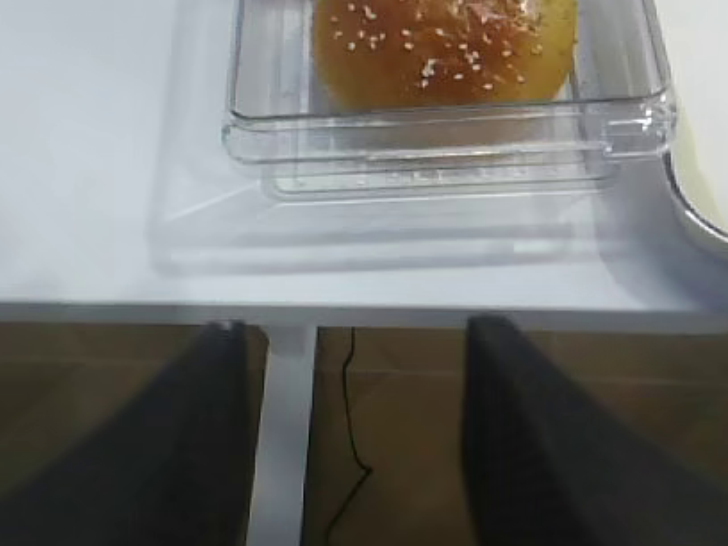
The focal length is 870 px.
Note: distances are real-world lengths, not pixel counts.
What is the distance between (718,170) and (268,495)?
92.9cm

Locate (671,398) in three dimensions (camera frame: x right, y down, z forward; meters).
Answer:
(0.401, 0.163, 1.171)

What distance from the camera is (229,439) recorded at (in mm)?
109

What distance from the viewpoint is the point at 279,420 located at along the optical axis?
117.9 cm

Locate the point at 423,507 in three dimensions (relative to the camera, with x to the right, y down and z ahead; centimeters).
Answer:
(7.6, 29.7, 114.1)

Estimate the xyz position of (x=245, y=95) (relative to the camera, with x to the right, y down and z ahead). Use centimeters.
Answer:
(-3.8, -5.7, 27.6)

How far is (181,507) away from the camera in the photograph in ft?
0.278

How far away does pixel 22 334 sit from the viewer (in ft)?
4.174

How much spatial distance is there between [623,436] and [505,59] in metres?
0.217

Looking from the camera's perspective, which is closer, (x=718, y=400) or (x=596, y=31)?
(x=596, y=31)

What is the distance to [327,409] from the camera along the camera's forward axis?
47.53 inches

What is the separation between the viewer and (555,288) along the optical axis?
28.7cm

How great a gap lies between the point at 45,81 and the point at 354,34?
0.134m

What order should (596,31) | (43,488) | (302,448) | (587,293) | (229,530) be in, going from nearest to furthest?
(43,488), (229,530), (587,293), (596,31), (302,448)

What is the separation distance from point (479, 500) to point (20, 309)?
235mm

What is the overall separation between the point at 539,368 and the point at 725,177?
226 mm

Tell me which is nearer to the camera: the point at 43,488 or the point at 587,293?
the point at 43,488

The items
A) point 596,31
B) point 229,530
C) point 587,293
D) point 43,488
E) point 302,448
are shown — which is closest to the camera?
point 43,488

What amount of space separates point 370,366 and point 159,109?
3.027 ft

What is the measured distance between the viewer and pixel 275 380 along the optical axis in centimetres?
120.3

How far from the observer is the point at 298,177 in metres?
0.304

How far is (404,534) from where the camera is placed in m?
1.128

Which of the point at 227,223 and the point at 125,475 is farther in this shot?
the point at 227,223
